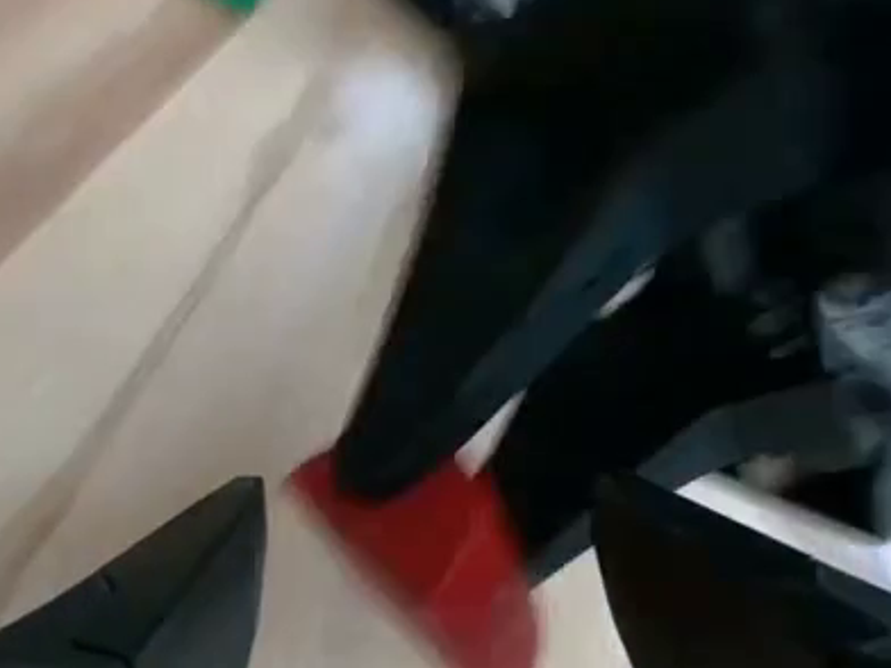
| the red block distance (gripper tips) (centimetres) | 1.2 |
